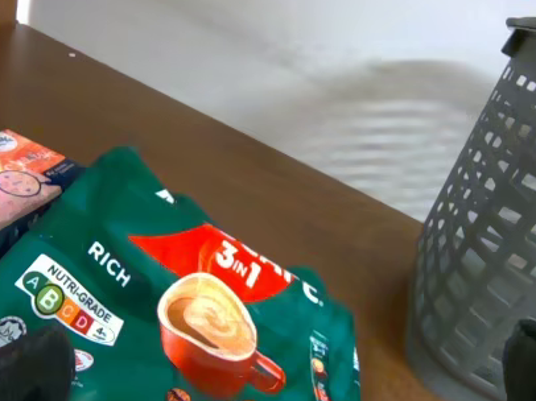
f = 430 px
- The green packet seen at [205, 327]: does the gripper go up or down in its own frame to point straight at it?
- For pointing at the green packet seen at [205, 327], the required vertical shift in the end effector's frame is down.
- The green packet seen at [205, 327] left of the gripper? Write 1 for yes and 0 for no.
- 1
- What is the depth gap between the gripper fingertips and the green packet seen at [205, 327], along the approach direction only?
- Measured along the approach axis, the fingertips are short of the green packet seen at [205, 327] by 0.091 meters.
